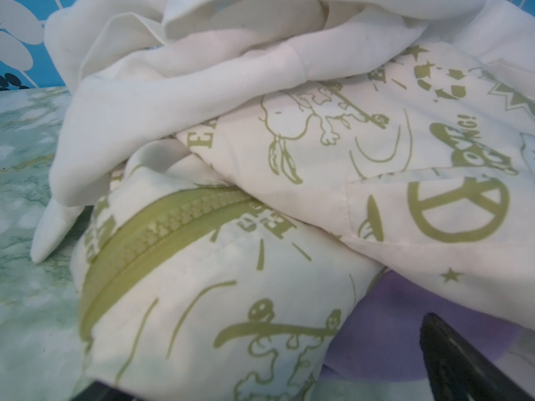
Straight-line distance from the fingertips of the gripper to the olive zipper at pixel (159, 232): at most 0.1 metres? Answer: yes
Gripper stays still; the plain white cloth at pixel (197, 58) moves. Left or right in the image to align? Answer: right
Moving forward 0.03 metres, would the gripper's fingertips go farther than the plain white cloth at pixel (197, 58)? Answer: no
The olive zipper at pixel (159, 232) remains still. In the picture, must the plain white cloth at pixel (197, 58) travel down or up to get to it? Answer: down
